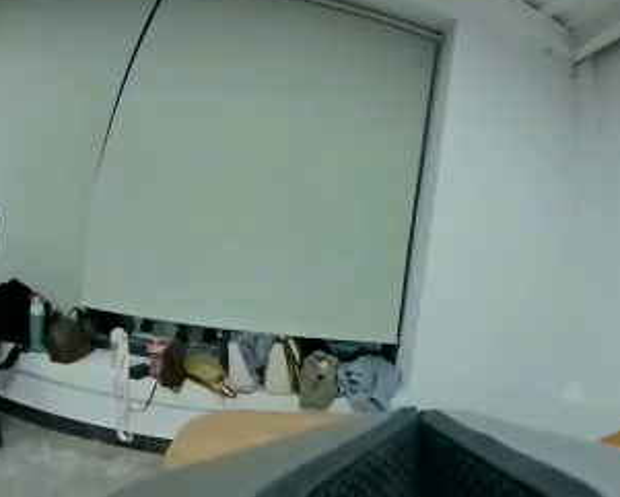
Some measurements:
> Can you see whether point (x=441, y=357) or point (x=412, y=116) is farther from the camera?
point (x=412, y=116)
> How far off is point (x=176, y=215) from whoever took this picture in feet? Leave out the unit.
5.5
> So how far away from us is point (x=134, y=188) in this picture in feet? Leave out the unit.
5.5
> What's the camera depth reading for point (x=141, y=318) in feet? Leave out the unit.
5.4
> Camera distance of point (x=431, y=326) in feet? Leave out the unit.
4.8
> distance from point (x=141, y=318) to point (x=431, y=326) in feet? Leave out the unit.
5.0
